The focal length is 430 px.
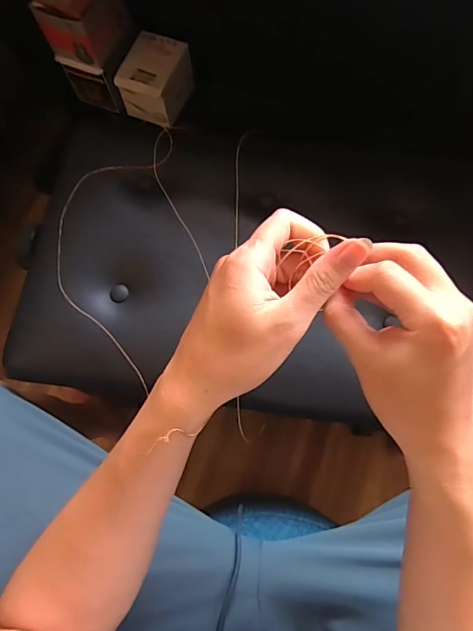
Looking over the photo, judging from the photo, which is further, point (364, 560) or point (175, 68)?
point (175, 68)

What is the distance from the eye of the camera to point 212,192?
522 mm

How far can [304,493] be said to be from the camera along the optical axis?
0.928 m

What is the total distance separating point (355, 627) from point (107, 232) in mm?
472

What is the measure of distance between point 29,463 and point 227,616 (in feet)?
0.779

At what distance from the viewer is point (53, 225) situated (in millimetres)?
514

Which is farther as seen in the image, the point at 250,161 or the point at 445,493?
the point at 250,161

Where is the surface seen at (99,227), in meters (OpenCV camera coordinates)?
(-0.161, -0.103, 0.505)

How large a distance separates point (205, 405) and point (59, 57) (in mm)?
1087

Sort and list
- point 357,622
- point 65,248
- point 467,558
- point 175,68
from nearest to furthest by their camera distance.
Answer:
1. point 467,558
2. point 357,622
3. point 65,248
4. point 175,68

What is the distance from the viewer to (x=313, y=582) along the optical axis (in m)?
0.404

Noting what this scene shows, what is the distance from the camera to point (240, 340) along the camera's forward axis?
0.238m

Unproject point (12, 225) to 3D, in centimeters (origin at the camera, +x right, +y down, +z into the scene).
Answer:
(-57.2, -22.8, 109.7)

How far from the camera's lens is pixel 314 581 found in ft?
1.325

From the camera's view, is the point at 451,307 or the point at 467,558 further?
the point at 467,558

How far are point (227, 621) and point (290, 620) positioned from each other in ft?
0.207

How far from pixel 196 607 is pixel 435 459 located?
0.884 feet

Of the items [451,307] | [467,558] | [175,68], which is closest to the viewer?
[451,307]

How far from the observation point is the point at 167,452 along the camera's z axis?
0.263 m

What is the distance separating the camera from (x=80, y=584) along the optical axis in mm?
290

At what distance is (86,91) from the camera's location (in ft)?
3.668

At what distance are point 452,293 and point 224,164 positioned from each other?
37.9 cm

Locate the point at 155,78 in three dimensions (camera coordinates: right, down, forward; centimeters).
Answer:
(-19.4, -56.5, 102.7)
